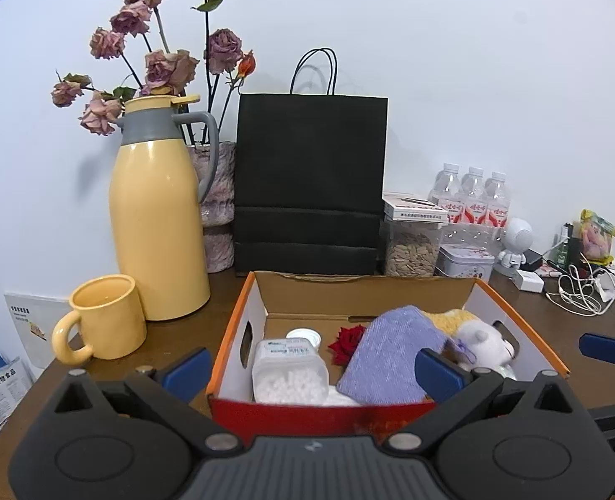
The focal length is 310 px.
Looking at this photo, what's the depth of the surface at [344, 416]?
19.5cm.
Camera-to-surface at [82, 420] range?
5.2cm.
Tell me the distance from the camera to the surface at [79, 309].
28.4cm.
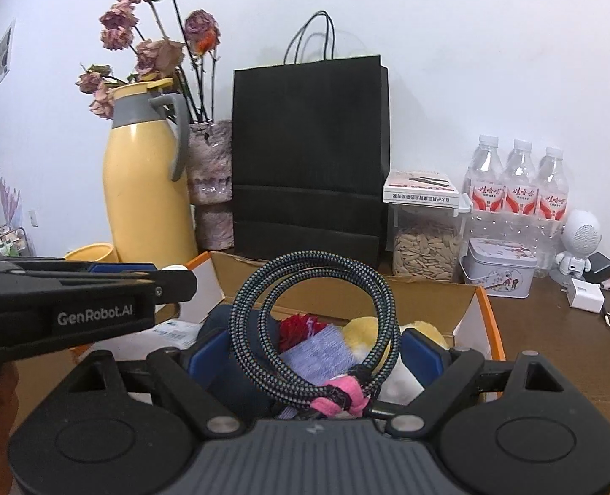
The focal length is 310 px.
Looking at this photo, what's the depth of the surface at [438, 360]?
9.7cm.
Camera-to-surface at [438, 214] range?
40.1cm.
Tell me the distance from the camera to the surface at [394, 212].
43.4cm.
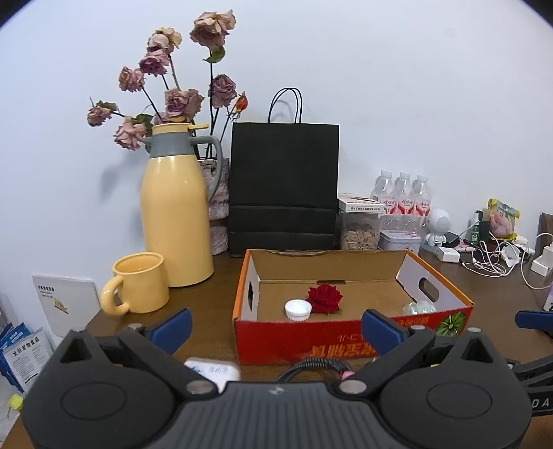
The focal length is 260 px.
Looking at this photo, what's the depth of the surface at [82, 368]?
5.2cm.
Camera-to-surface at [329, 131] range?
56.0cm.
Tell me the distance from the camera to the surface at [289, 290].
47.0cm.
